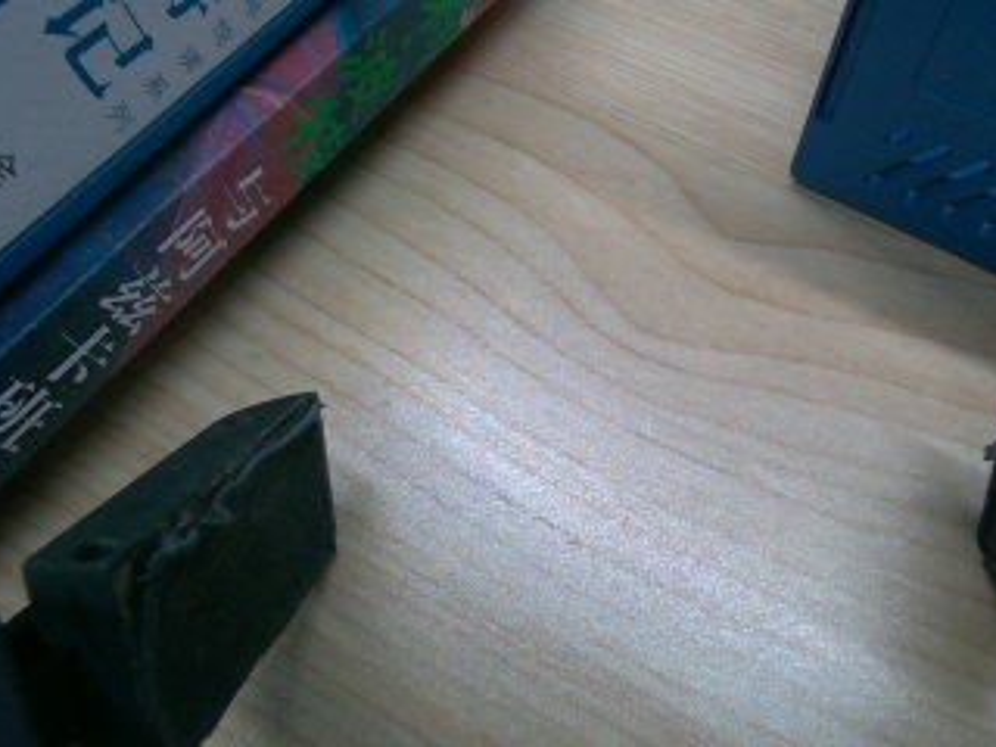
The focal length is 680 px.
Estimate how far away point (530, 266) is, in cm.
11.8
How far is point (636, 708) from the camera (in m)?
0.09
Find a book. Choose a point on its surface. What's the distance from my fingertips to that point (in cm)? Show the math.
Where the fingertips would meet: at (648, 412), depth: about 11.2 cm
Book: at (82, 315), depth: about 8.4 cm
Forward = object depth - fingertip depth = 8.4 - 11.2 = -2.8 cm
Right of the fingertips: about -7.3 cm
Down from the fingertips: about -1.4 cm
Straight-line distance = sqrt(forward^2 + right^2 + down^2) = sqrt((-2.8)^2 + (-7.3)^2 + (-1.4)^2) = 7.9 cm
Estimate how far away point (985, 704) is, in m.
0.09
